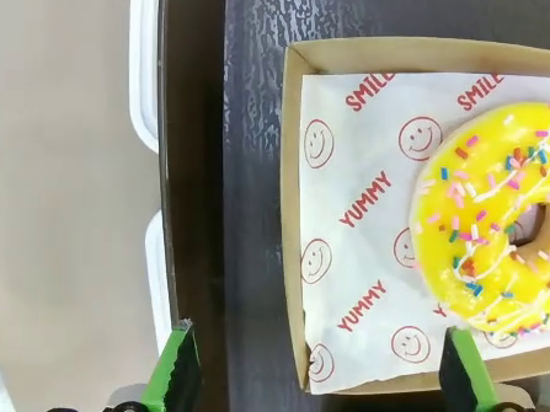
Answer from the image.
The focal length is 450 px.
<question>How far is pixel [462, 343] located from pixel [462, 90]?
a: 0.048m
b: 0.085m
c: 0.027m</question>
<answer>b</answer>
<question>In this photo, does pixel [60, 209] lie less than 0.26m from the point the shot was taken from?
a: Yes
b: No</question>
<answer>b</answer>
<question>What depth would a depth sensor at the camera report for pixel [89, 347]?
a: 0.097m
b: 0.044m
c: 0.212m
d: 0.466m</question>
<answer>d</answer>
<question>What is the true 3D distance from pixel [19, 39] to pixel [39, 370]?
a: 3.566m
b: 1.701m
c: 0.387m
d: 0.812m</question>
<answer>c</answer>
